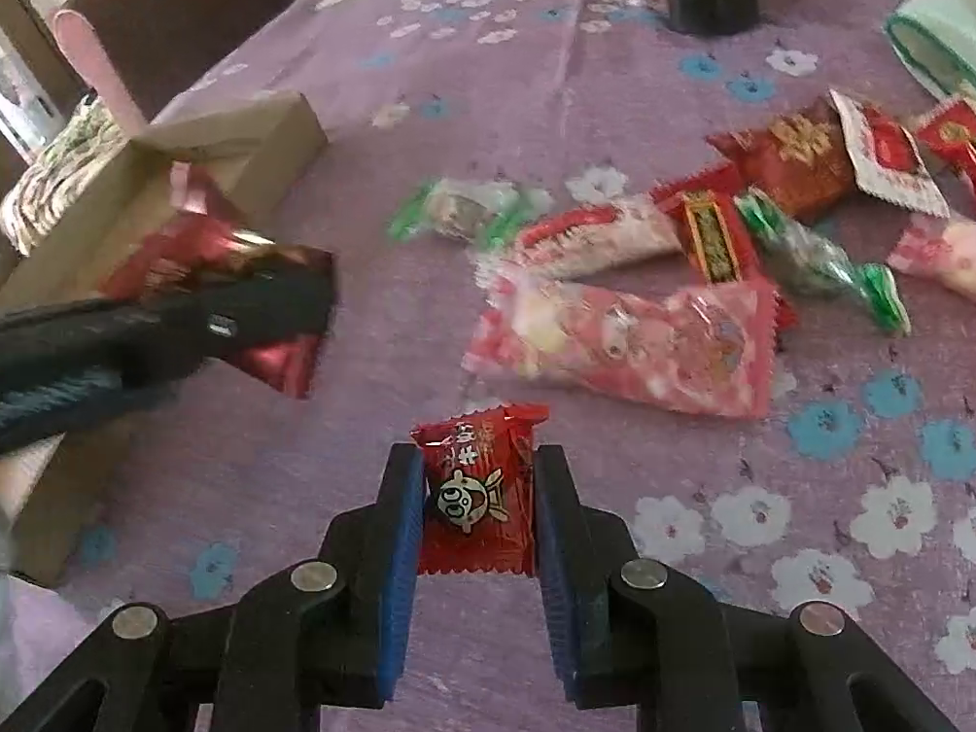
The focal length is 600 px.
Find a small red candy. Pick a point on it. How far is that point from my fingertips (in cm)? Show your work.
Where the fingertips would meet: at (476, 470), depth ≈ 12.9 cm
Small red candy: at (476, 494), depth ≈ 11.5 cm
Ahead = object depth - fingertip depth = 11.5 - 12.9 = -1.4 cm
Right of the fingertips ≈ 0.0 cm
Down from the fingertips ≈ 0.1 cm
Distance = √(ahead² + right² + down²) = √((-1.4)² + 0.0² + 0.1²) = 1.4 cm
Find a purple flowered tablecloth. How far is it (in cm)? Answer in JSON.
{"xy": [942, 610], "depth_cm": 10.2}
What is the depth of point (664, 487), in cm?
15.6
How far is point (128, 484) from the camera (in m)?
0.223
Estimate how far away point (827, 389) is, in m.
0.155
